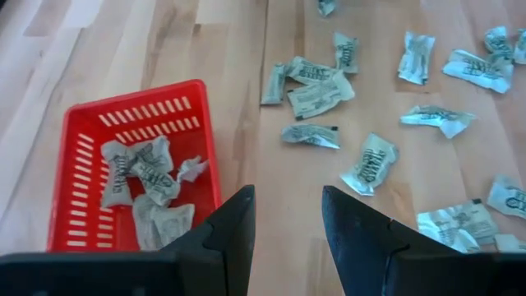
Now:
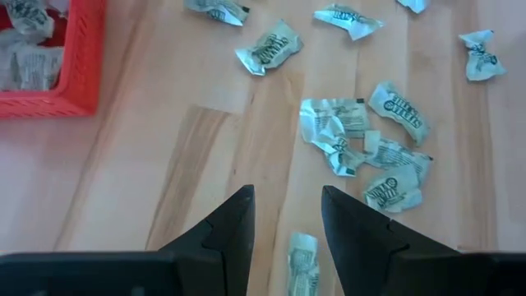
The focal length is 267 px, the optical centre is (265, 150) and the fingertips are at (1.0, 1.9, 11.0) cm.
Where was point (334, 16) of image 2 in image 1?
[421, 118]
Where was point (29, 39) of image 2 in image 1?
[160, 202]
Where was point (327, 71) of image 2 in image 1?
[431, 174]
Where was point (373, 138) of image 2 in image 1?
[508, 244]
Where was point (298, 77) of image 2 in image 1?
[404, 187]
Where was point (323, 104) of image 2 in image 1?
[441, 215]
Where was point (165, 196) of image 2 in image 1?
out of view
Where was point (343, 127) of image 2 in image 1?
[473, 238]
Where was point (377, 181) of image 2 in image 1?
out of view
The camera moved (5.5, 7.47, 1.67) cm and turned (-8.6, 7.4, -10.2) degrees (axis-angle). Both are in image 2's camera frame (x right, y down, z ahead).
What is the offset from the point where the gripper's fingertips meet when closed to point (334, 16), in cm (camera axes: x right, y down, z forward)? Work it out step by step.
In image 1: (421, 118)
Lens distortion: small
With the camera's turn undone = (421, 118) rotated by (8.6, -7.4, 10.2) degrees = (387, 104)
Disparity in y = 104 - 16 = 88 px
Pixels from centre = 104 - 150 = -46 px
Depth = (focal length * move down - pixels from centre * move ahead) / disparity = (267 * 7.47 - (-46) * 1.67) / 88 = (1994.49 - (-76.82)) / 88 = 2071.31 / 88 = 23.5 cm
Right of the camera = (x - centre x) * depth / focal length = (334 - 265) * 23.5 / 267 = 6.1 cm
Down from the camera = (y - centre y) * depth / focal length = (16 - 150) * 23.5 / 267 = -11.8 cm
From the fingertips = (right, down, depth) - fingertips = (6.1, -11.8, 23.5) - (1.0, 1.9, 11.0) = (5.1, -13.7, 12.5) cm
Would closing now pinch that exact spot? no
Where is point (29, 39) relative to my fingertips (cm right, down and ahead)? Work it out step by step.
In image 1: (160, 202)
Lens distortion: small
With the camera's turn undone = (160, 202) rotated by (8.6, -7.4, 10.2) degrees = (115, 140)
Disparity in y = 140 - 39 = 101 px
Pixels from centre = 140 - 150 = -10 px
Depth = (focal length * move down - pixels from centre * move ahead) / disparity = (267 * 7.47 - (-10) * 1.67) / 101 = (1994.49 - (-16.7)) / 101 = 2011.19 / 101 = 19.9 cm
Right of the camera: about -17.8 cm
Down from the camera: about -8.4 cm
From the fingertips = (right, down, depth) - fingertips = (-17.8, -8.4, 19.9) - (1.0, 1.9, 11.0) = (-18.8, -10.3, 8.9) cm
Would closing now pinch that exact spot? no
